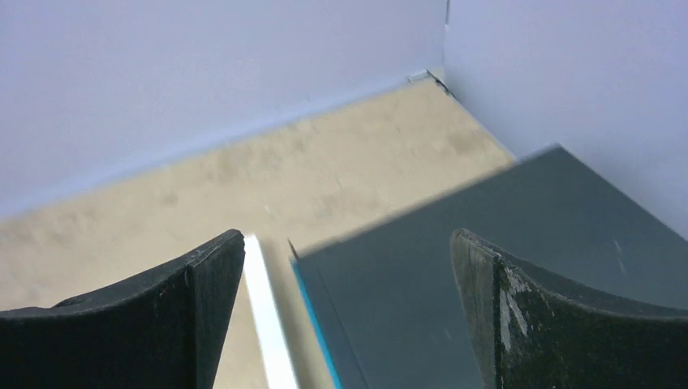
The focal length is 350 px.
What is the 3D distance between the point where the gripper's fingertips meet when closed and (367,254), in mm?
152

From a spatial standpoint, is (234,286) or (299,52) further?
(299,52)

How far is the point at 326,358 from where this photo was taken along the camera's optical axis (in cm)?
25.2

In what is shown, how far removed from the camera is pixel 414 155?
429 mm

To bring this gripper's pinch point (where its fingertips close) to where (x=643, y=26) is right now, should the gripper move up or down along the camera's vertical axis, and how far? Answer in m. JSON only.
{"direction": "up", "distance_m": 0.146}

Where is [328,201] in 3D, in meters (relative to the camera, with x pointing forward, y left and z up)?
(0.400, 0.025, -0.001)

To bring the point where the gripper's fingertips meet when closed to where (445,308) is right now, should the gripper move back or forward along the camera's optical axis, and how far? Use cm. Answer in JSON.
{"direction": "forward", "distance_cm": 11.0}

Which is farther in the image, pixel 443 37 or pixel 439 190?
pixel 443 37

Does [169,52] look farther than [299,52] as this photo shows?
No

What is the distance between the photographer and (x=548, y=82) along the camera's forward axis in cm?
36.6

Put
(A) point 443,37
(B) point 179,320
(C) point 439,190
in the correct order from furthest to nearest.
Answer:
(A) point 443,37 > (C) point 439,190 > (B) point 179,320

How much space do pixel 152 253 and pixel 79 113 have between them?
209mm

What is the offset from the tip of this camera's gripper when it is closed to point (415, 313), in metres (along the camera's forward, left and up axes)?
(0.110, -0.050, -0.068)

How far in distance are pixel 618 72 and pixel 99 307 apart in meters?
0.376

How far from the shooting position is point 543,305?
0.259ft

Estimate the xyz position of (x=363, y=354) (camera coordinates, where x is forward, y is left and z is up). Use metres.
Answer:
(0.247, -0.009, -0.108)

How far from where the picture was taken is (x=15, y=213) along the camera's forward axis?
0.453m

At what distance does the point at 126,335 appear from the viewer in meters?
0.072

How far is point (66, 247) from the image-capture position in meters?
0.404

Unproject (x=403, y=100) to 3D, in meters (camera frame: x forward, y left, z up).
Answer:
(0.502, -0.075, 0.142)

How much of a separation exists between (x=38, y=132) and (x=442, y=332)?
517 mm

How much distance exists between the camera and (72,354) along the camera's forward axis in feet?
0.191

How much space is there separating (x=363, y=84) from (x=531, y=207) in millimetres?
326

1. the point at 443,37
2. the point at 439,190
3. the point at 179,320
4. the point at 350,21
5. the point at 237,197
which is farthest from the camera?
the point at 443,37

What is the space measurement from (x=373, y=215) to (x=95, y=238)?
0.326 m

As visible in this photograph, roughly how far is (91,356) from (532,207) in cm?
32.0

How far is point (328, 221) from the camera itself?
382 millimetres
